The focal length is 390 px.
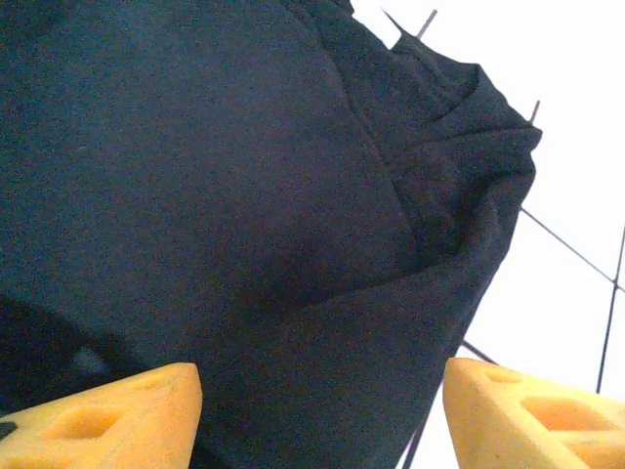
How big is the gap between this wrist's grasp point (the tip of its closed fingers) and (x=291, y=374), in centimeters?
6.3

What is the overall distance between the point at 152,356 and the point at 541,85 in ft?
0.99

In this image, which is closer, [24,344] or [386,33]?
[24,344]

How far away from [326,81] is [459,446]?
180mm

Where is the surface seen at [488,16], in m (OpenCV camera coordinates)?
(0.119, -0.149, 0.256)

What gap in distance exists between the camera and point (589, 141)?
286 millimetres

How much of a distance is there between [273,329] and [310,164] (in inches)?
3.26

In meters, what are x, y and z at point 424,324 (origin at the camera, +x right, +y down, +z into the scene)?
(0.048, 0.037, 0.166)

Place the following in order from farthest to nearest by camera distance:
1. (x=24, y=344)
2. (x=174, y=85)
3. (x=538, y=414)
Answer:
(x=174, y=85) > (x=24, y=344) > (x=538, y=414)

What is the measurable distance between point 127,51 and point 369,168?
12.8cm

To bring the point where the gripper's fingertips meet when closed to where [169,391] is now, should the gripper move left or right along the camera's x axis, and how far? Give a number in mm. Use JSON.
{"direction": "left", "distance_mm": 30}

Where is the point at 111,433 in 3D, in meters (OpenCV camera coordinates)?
(-0.032, 0.031, 0.061)

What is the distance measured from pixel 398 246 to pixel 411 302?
0.04 meters

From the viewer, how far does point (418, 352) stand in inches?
6.49

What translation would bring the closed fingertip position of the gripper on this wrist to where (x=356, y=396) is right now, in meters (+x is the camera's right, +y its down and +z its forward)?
(0.016, 0.028, 0.060)

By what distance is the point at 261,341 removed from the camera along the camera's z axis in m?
0.15

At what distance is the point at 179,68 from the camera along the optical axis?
0.18 m

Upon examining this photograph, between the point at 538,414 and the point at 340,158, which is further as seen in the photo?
the point at 340,158

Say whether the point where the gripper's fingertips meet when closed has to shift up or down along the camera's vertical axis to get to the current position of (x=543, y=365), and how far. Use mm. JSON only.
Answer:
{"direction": "down", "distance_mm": 36}

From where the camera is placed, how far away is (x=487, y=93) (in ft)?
0.82

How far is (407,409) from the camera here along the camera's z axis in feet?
0.53

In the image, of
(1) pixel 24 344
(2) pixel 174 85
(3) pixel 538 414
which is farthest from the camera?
(2) pixel 174 85

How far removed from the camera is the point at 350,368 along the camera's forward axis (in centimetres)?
15.5

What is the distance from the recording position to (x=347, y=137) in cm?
20.3

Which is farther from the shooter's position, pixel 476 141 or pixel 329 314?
pixel 476 141

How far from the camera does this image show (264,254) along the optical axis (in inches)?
6.77

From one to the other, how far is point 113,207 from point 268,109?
0.284 feet
